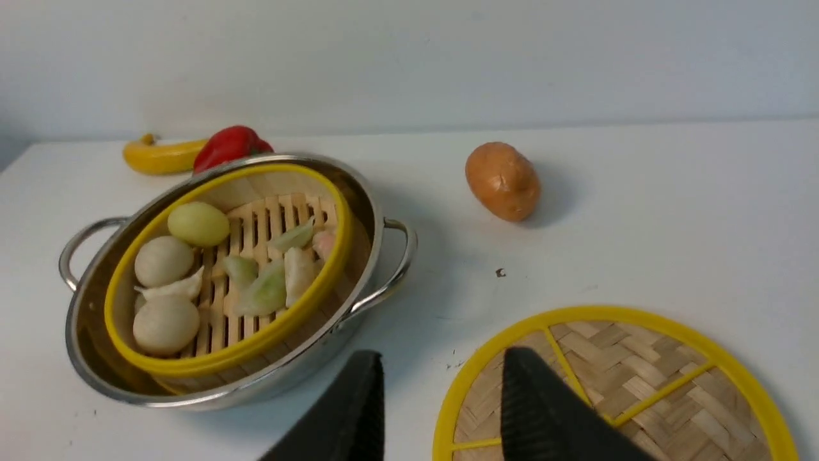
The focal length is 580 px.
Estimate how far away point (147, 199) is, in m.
0.714
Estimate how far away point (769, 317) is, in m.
0.429
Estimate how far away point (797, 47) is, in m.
0.516
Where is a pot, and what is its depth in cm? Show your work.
Location: (115, 378)
Edges: (71, 362), (382, 216)
Size in pixels = sqrt((382 - 71)**2 + (362 - 216)**2) = 344 px
True size ~ 26.6 cm
Depth = focal length * true size / size in pixels = 580 * 26.6 / 344 = 44.8 cm
